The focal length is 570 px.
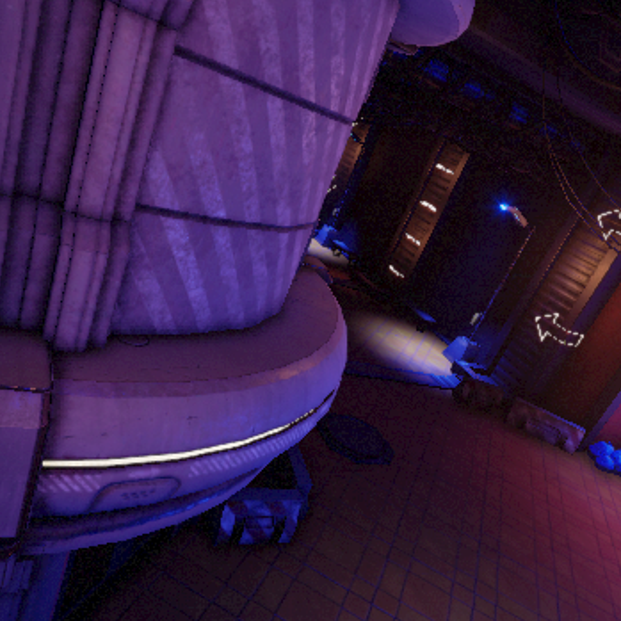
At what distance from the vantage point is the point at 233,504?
8940mm

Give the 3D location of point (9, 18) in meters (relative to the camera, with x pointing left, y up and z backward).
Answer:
(1.57, 1.49, -3.15)

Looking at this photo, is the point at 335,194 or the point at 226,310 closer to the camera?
the point at 226,310

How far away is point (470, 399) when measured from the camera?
62.7ft

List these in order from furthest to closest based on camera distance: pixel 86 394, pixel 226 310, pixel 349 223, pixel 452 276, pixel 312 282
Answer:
1. pixel 349 223
2. pixel 452 276
3. pixel 312 282
4. pixel 226 310
5. pixel 86 394

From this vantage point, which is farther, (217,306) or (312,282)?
(312,282)

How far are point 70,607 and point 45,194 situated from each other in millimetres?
5265

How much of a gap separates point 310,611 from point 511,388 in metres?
15.0

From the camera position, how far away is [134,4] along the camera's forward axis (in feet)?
10.9

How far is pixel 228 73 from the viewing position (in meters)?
4.01

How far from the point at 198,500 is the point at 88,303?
7.52ft

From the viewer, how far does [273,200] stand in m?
4.87

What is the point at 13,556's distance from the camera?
3.79 meters

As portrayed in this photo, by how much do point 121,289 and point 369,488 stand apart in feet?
31.1

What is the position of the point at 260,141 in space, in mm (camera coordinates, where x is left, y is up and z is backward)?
(379, 1232, -4450)

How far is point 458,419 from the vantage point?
58.5 feet

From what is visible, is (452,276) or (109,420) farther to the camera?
(452,276)

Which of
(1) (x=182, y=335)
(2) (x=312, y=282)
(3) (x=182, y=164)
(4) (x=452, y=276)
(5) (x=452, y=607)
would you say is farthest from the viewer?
(4) (x=452, y=276)

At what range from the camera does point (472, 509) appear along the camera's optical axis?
43.1 feet

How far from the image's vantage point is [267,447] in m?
4.82

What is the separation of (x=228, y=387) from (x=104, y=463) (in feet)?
3.58

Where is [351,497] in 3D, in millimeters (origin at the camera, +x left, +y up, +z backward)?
(-864, -4011, -11731)

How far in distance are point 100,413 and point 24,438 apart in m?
0.52
